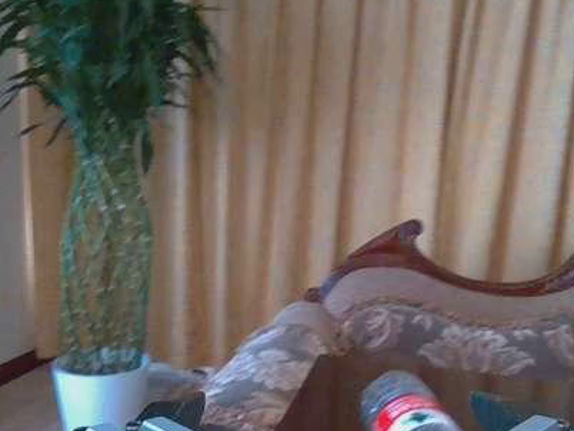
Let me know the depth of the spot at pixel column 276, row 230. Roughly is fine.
roughly 2.5m

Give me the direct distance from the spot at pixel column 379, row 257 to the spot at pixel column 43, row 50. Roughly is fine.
roughly 1.2m

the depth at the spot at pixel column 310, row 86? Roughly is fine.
roughly 2.4m

